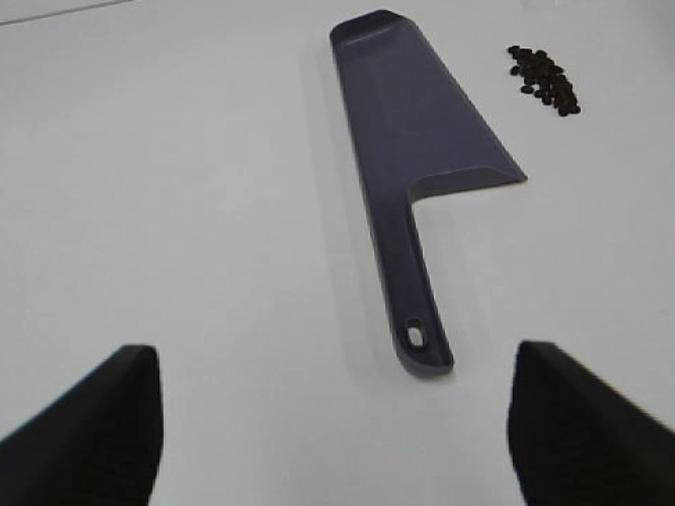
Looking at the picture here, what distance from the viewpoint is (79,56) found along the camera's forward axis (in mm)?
624

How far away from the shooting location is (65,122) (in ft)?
1.861

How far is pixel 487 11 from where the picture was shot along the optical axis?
0.624 metres

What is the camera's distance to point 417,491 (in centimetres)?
36.6

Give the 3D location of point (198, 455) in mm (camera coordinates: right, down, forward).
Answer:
(-76, 111, 386)

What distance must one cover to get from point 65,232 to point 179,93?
0.162m

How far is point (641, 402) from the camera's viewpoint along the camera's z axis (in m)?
0.388

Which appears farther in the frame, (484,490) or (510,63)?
(510,63)

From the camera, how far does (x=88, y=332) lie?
0.440 metres

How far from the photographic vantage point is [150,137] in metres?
0.549

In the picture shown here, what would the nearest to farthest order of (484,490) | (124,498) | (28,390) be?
(124,498) < (484,490) < (28,390)

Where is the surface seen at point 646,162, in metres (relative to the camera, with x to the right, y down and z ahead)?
(0.224, -0.066, 0.497)

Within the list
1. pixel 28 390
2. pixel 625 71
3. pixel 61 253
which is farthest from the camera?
pixel 625 71

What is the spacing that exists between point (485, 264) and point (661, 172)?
0.504ft

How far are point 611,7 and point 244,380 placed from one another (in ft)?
1.549

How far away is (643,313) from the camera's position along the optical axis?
0.421m

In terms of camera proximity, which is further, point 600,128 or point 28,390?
point 600,128

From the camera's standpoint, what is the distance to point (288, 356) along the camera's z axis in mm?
419

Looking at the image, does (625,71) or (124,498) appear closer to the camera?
(124,498)

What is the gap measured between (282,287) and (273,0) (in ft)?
1.129

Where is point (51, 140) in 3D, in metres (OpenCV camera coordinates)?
(-0.232, -0.092, 0.555)

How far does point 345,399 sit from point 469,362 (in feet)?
0.249

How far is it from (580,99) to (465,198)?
0.472 feet
